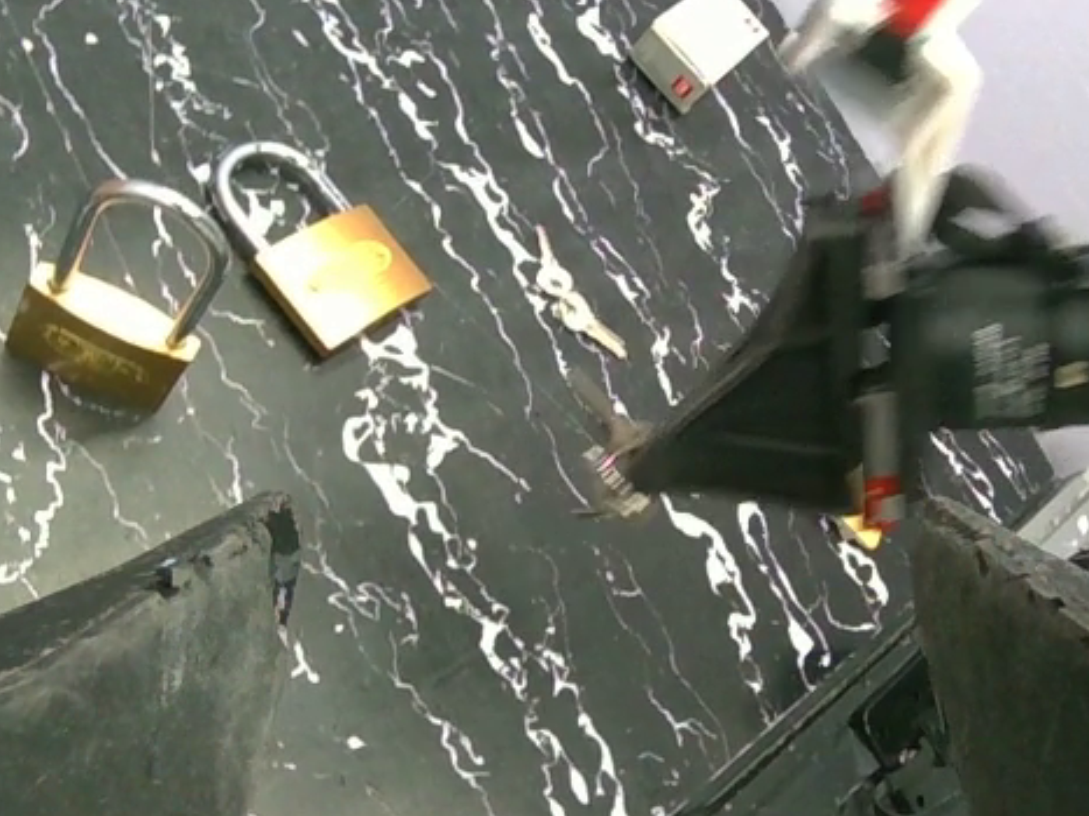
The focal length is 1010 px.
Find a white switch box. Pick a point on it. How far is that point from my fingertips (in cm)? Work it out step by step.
Where the fingertips would meet: at (604, 512), depth: about 14.9 cm
White switch box: at (703, 33), depth: about 67.1 cm
Forward = object depth - fingertip depth = 67.1 - 14.9 = 52.2 cm
Right of the fingertips: about 5.7 cm
Down from the fingertips: about -25.7 cm
Straight-line distance = sqrt(forward^2 + right^2 + down^2) = sqrt(52.2^2 + 5.7^2 + (-25.7)^2) = 58.5 cm
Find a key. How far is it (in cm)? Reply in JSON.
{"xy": [574, 311], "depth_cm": 53.8}
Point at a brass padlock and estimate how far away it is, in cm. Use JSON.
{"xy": [92, 334], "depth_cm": 34.1}
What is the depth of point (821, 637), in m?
0.55
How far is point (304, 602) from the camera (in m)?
0.38
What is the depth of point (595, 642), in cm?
45.7
